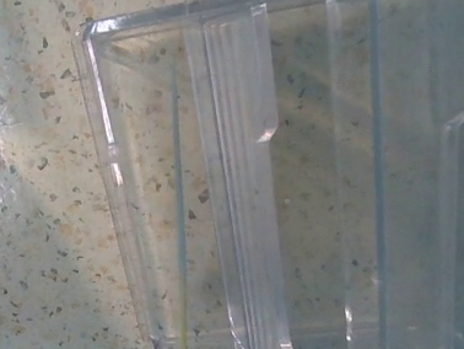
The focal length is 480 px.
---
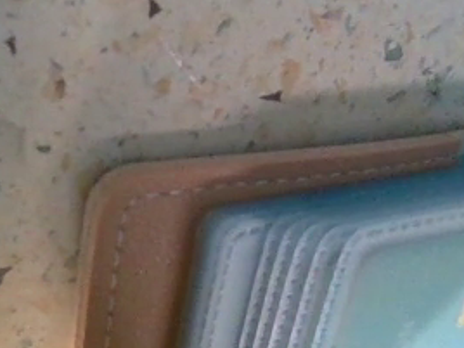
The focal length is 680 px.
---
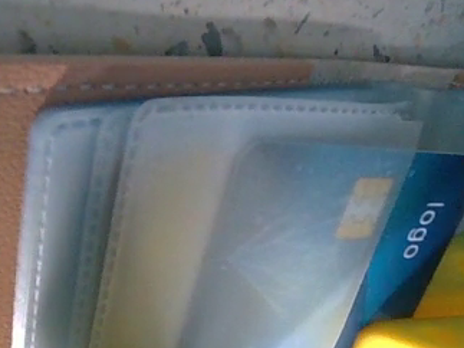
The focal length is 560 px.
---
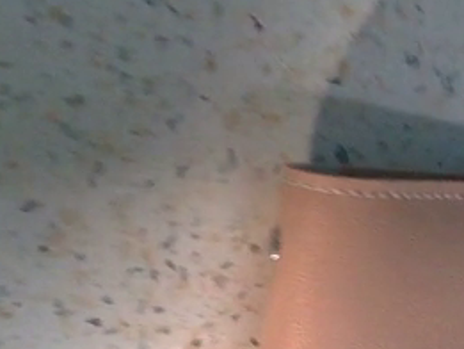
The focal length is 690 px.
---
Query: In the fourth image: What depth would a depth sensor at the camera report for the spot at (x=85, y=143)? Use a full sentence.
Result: Looking through the camera, the spot at (x=85, y=143) is about 12.9 cm away.
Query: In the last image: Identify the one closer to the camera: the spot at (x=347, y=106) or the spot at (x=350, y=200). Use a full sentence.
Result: Measured from the camera, the closer of the spot at (x=347, y=106) and the spot at (x=350, y=200) is the spot at (x=350, y=200).
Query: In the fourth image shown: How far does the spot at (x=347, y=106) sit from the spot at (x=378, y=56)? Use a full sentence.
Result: The spot at (x=378, y=56) and the spot at (x=347, y=106) sit about 1.2 cm from each other.
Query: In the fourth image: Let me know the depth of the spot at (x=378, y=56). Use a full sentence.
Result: The distance between the lens and the spot at (x=378, y=56) is 15.3 cm.
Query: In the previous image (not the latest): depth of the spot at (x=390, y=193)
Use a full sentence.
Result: The distance between the camera and the spot at (x=390, y=193) comes out to 9.6 cm.
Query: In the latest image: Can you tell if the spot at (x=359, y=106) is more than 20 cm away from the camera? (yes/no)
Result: no
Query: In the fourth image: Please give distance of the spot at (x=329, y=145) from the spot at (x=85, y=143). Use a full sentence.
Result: A straight line from the spot at (x=329, y=145) to the spot at (x=85, y=143) would be 5.3 cm long.
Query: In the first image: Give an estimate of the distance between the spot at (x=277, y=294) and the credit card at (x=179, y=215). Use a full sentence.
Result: The segment joining the spot at (x=277, y=294) and the credit card at (x=179, y=215) has a length of 4.2 cm.
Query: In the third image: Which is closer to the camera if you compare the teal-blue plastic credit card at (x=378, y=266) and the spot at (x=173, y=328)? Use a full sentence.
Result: The nearer to the camera, of the teal-blue plastic credit card at (x=378, y=266) and the spot at (x=173, y=328), is the spot at (x=173, y=328).
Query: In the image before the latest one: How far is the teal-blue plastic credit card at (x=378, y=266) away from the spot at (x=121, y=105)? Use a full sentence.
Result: The estimated distance from the spot at (x=121, y=105) to the teal-blue plastic credit card at (x=378, y=266) is 6.2 cm.
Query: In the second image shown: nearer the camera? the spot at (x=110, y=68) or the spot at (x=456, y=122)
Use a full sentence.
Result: Out of the spot at (x=110, y=68) and the spot at (x=456, y=122), closest to the camera is the spot at (x=110, y=68).
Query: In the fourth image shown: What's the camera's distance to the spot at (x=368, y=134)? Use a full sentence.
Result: The depth of the spot at (x=368, y=134) is 15.5 cm.
